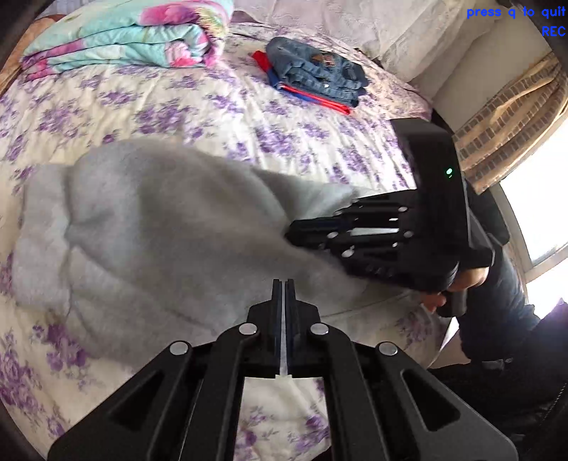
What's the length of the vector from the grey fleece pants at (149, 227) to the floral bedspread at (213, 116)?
16.3 centimetres

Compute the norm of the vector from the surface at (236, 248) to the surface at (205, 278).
3.3 centimetres

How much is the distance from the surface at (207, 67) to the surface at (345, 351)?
40.9 centimetres

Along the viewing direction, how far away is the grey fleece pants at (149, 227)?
13.5 centimetres

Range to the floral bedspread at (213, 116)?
22.5 centimetres

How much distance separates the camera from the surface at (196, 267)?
14.3 centimetres

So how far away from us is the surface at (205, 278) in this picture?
14.3 centimetres

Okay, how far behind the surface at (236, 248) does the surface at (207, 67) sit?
11.4 centimetres

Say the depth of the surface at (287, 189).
21.1 centimetres

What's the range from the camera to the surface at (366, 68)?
57.9 centimetres

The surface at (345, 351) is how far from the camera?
6.2 centimetres

